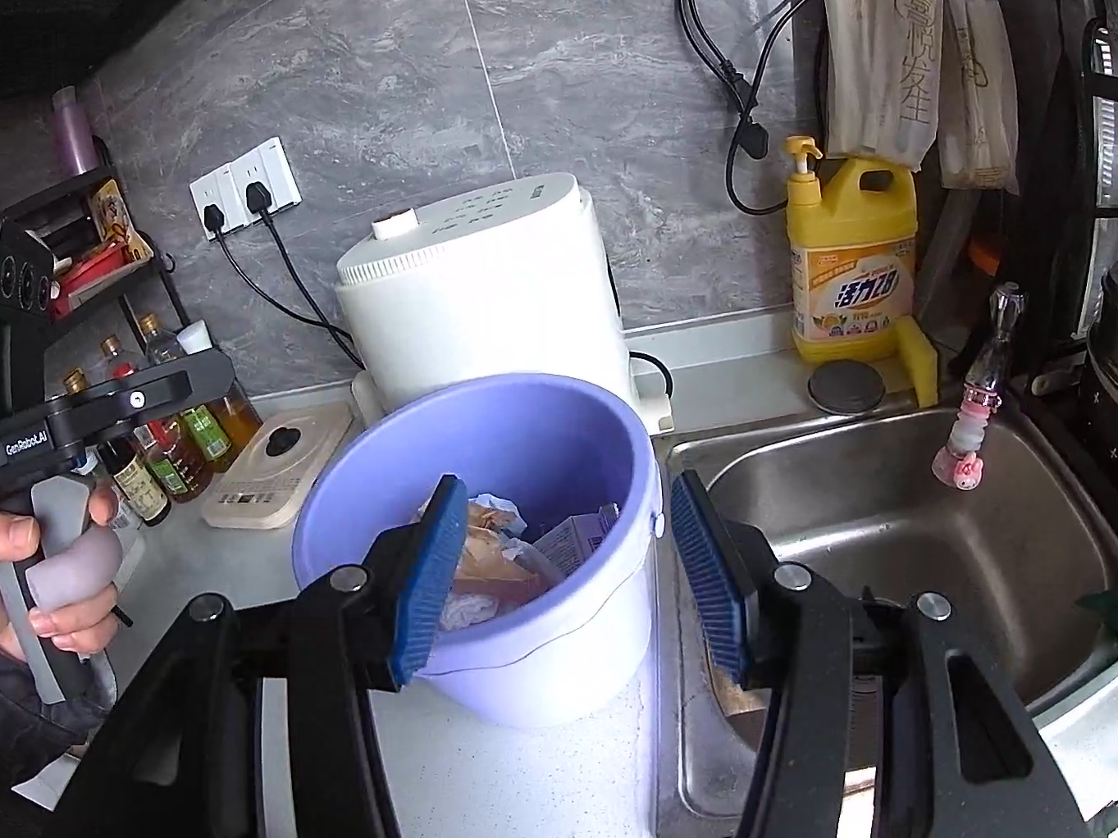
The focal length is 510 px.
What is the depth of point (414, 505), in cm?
32.4
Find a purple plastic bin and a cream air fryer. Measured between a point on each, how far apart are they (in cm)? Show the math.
Purple plastic bin: at (559, 447), depth ≈ 32.4 cm
Cream air fryer: at (476, 284), depth ≈ 31.0 cm
Difference across the image ≈ 11.6 cm
Depth difference = 32.4 - 31.0 = 1.4 cm
Total distance = √(difference across the image² + depth difference²) = √(11.6² + 1.4²) = 11.7 cm
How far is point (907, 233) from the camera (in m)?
0.41
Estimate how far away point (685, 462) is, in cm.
44.8
